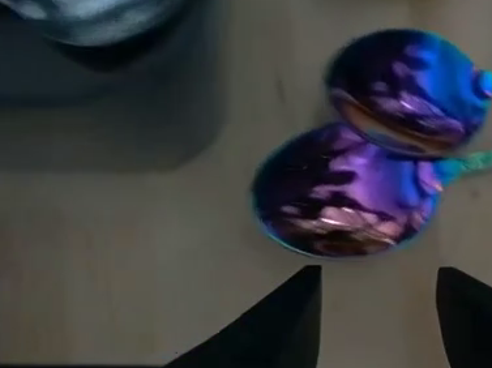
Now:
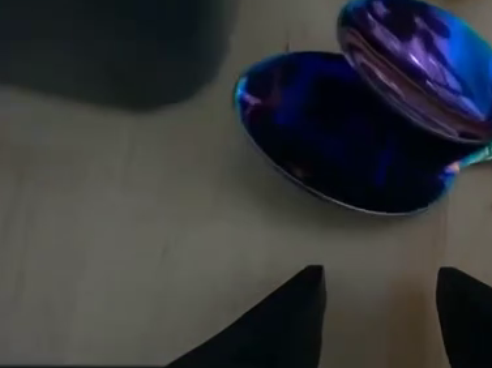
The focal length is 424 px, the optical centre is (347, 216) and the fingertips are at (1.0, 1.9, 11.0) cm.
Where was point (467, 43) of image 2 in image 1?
[442, 61]
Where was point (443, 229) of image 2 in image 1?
[435, 228]
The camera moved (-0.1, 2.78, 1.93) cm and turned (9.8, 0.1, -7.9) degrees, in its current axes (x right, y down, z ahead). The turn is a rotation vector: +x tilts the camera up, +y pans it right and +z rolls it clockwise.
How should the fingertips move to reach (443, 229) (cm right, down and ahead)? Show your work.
Same point in image 1: (435, 228)
Lens distortion: small
Without the rotation = (435, 228) rotated by (-9.8, -0.1, 7.9) degrees = (429, 314)
Shift in y = 314 - 229 = 85 px
Pixels from centre = 314 - 216 = 98 px
Depth = (focal length · move down - pixels from centre · move ahead) / shift = (424 · 2.78 - 98 · 1.93) / 85 = (1178.72 - 189.14) / 85 = 989.58 / 85 = 11.6 cm
Right of the camera = (x - centre x) · depth / focal length = (443 - 347) · 11.6 / 424 = 2.6 cm
Down from the camera = (y - centre y) · depth / focal length = (229 - 216) · 11.6 / 424 = 0.4 cm
From the fingertips = (right, down, depth) - fingertips = (2.6, 0.4, 11.6) - (1.0, 1.9, 11.0) = (1.6, -1.5, 0.6) cm
Between the fingers? maybe
